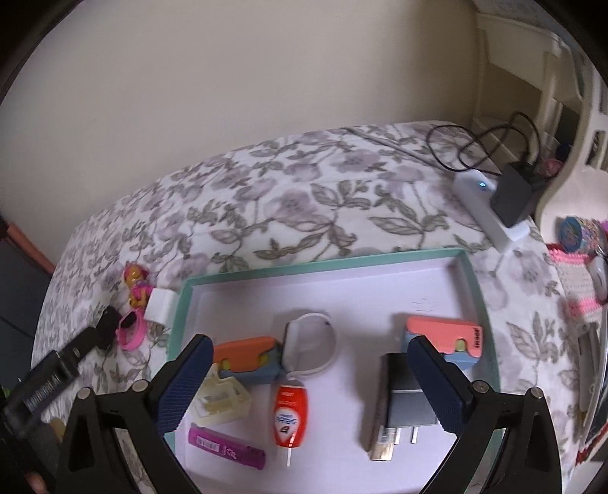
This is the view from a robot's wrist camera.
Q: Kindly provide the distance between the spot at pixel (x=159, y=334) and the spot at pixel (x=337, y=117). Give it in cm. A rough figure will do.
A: 48 centimetres
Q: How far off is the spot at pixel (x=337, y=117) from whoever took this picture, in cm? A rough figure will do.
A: 39 centimetres
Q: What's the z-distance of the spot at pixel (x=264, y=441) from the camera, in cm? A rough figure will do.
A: 16 centimetres
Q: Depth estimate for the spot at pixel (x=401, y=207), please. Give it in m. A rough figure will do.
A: 0.26 metres
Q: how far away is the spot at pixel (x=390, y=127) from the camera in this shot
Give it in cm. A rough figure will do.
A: 37 centimetres
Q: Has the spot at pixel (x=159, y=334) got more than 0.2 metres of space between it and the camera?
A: yes
